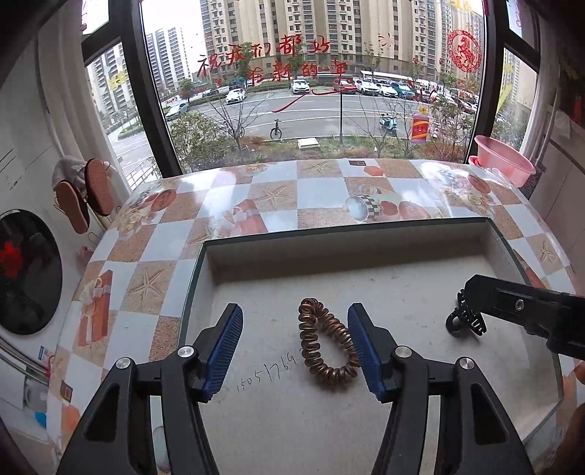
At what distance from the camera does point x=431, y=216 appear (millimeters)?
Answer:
The camera is separated from point x=431, y=216 by 233 millimeters.
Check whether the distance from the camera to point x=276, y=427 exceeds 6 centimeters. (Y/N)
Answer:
Y
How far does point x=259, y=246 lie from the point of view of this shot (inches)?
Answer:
Seen from the camera, point x=259, y=246 lies at a depth of 7.1 inches.
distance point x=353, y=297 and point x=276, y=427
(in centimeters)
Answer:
The segment joining point x=353, y=297 and point x=276, y=427 has a length of 11.3 centimeters.
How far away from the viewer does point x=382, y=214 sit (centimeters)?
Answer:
The distance from the camera to point x=382, y=214 is 23.9 centimeters.
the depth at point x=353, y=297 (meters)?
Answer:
From the lens, point x=353, y=297 is about 0.172 meters away.
